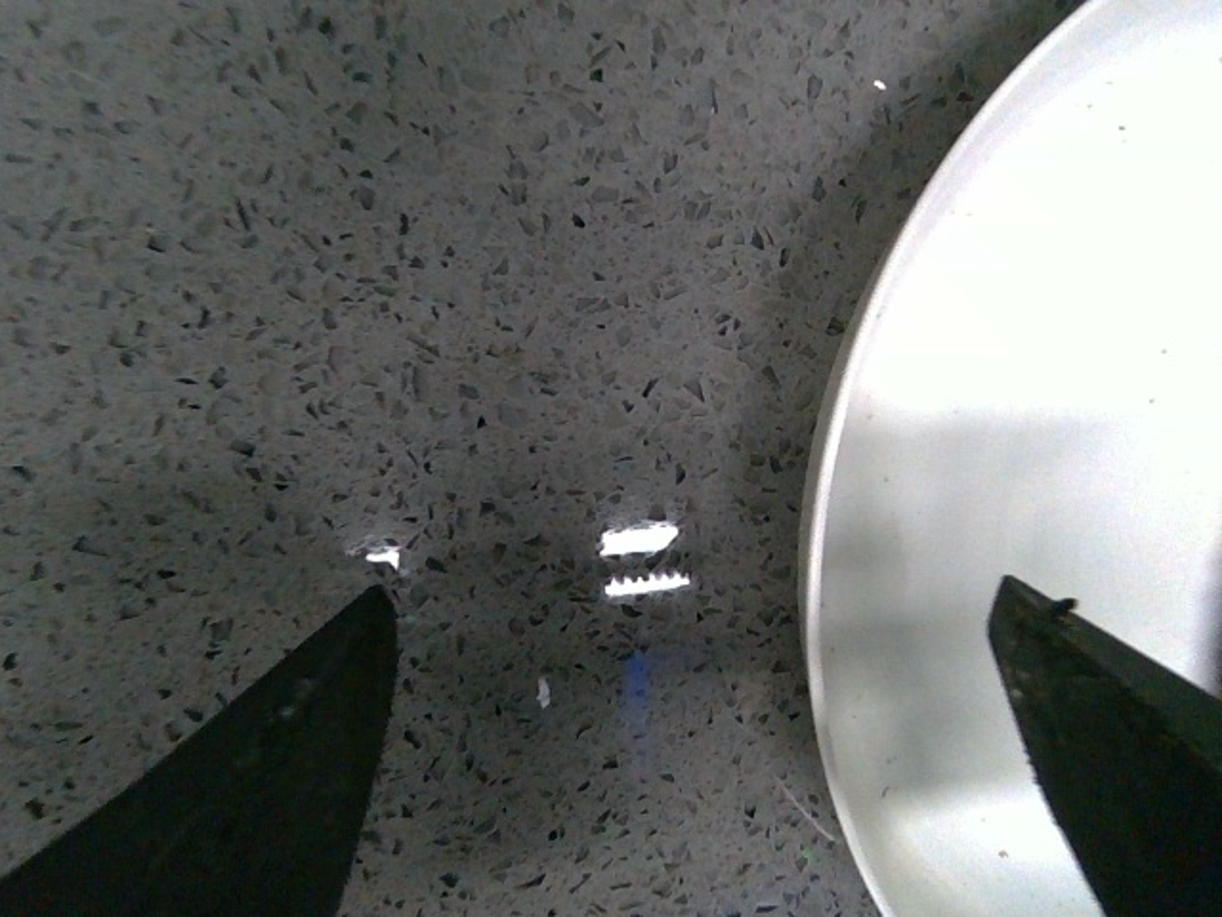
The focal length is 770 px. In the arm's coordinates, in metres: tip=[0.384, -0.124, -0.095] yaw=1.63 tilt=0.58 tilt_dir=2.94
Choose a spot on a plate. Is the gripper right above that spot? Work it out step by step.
Plate: pixel (1020, 419)
Going straight down, the gripper lands at: (672, 600)
Error right in the picture ≈ 0.054 m
Error up in the picture ≈ 0.027 m
Picture right, in the arm's axes = (cos(yaw), sin(yaw)) = (cos(1.63), sin(1.63)) = (-0.059, 0.998)
Picture up, in the arm's axes = (-sin(yaw), cos(yaw)) = (-0.998, -0.059)
Move = error right × picture right + error up × picture up = 0.054 × (-0.059, 0.998) + 0.027 × (-0.998, -0.059) = (-0.030, 0.052) m
Target = tip + move = (0.384, -0.124) + (-0.030, 0.052) = (0.354, -0.072) m
Length of the move = √((-0.030)² + 0.052²) = 0.060 m
Lined up (within 0.02 m)? 0.060 ≥ 0.02, so no
